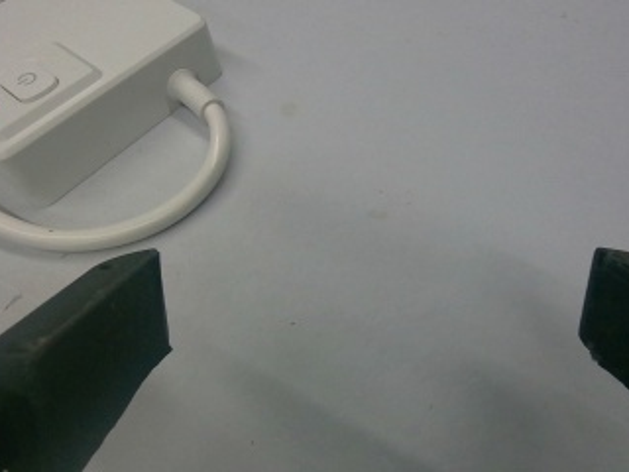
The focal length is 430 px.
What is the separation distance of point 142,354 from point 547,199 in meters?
0.13

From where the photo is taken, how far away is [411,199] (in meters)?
0.14

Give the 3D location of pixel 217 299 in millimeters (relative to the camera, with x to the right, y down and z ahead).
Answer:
(-28, 19, 127)

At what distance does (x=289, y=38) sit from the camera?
0.626 feet

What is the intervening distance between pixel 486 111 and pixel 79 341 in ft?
0.51

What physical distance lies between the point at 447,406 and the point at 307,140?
0.10 meters

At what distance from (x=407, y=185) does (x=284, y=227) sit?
0.147ft

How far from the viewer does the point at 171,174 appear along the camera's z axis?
15.3 cm

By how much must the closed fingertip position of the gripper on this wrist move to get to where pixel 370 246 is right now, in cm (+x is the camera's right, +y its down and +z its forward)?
(0.4, -0.3, 2.2)

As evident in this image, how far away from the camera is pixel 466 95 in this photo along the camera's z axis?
6.57 inches

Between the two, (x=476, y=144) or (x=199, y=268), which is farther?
(x=476, y=144)

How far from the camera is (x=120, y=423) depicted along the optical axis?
11.0 centimetres

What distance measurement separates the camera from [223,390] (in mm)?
114

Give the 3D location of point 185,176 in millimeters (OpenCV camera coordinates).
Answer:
(-45, -21, 152)

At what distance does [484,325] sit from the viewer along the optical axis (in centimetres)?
11.9

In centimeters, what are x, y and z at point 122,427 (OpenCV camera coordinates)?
(-4.9, 4.9, 11.0)

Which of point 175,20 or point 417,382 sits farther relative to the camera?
point 175,20

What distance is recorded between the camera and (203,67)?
169 mm

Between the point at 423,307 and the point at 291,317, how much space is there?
0.04m

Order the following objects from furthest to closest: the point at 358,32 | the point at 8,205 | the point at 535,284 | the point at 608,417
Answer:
the point at 358,32
the point at 8,205
the point at 535,284
the point at 608,417

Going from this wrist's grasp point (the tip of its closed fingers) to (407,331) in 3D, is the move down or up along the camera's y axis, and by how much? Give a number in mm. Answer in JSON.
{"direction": "down", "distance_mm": 20}

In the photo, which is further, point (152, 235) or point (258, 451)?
point (152, 235)

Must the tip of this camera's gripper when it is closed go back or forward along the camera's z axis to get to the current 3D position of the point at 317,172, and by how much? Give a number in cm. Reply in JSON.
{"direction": "forward", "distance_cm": 3.9}

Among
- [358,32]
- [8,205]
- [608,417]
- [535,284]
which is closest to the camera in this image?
[608,417]

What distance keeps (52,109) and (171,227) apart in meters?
0.05

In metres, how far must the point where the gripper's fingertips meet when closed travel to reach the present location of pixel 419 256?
0.03

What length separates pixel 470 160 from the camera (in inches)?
5.90
